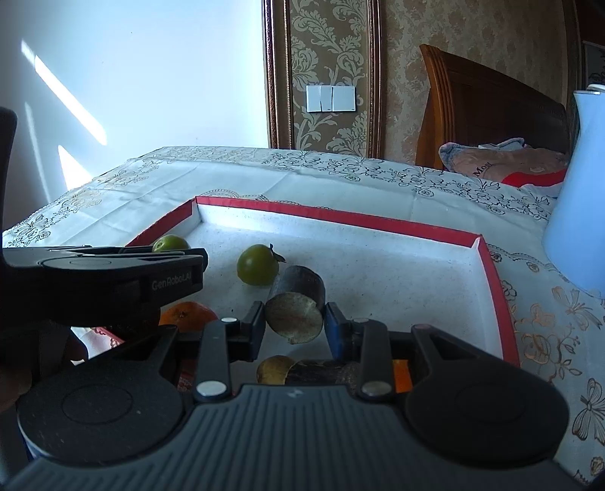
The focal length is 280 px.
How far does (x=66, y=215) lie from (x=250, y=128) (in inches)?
24.42

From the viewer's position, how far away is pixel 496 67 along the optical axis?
1009mm

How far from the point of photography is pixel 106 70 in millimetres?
640

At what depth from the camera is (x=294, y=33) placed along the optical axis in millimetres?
704

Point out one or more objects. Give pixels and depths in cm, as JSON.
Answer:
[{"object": "loose green tomato", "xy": [257, 264], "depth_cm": 22.3}, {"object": "dark sugarcane chunk", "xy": [297, 309], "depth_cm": 13.2}]

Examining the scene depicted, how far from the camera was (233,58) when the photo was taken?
73.0 cm

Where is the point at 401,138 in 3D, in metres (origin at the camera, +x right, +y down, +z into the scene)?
(0.447, -0.416, 1.054)

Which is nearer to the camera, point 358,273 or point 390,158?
point 358,273

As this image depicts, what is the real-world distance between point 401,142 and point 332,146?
344 mm

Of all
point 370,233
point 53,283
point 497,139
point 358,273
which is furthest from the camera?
point 497,139

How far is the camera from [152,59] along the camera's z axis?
0.674 metres

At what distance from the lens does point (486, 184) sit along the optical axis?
436 millimetres

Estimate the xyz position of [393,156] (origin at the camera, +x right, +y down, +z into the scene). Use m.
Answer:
(0.412, -0.340, 1.085)

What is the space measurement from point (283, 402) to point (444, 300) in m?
0.201

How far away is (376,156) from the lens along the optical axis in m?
1.009

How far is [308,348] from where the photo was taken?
182mm

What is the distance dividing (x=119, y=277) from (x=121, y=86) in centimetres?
93.0

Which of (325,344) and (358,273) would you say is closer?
(325,344)
